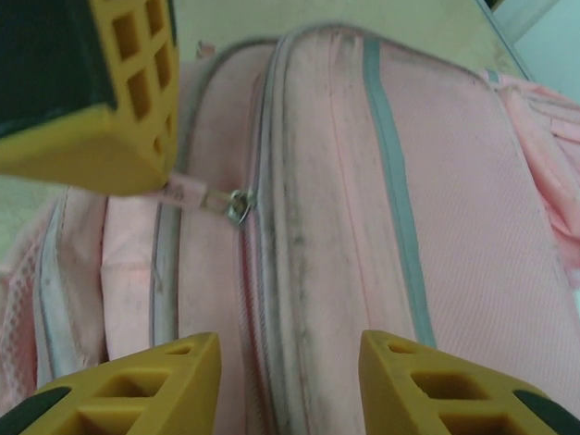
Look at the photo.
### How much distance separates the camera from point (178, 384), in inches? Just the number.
2.6

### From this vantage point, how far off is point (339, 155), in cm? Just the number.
15.5

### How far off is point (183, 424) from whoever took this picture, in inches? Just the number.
2.6

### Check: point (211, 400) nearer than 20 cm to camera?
yep

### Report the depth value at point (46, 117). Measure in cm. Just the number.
6.4

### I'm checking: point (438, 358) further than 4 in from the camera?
nope

